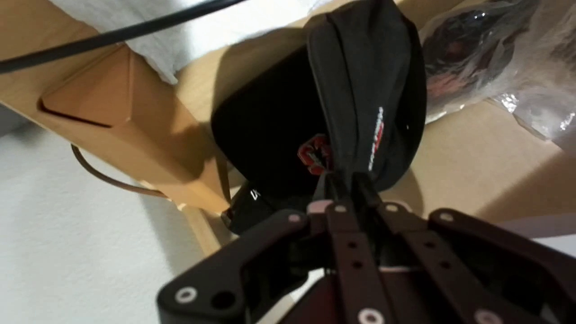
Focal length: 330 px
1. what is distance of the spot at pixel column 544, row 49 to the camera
50.0 cm.
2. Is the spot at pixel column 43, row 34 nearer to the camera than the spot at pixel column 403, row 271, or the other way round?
The spot at pixel column 403, row 271.
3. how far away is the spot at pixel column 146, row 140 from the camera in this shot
20.6 cm.
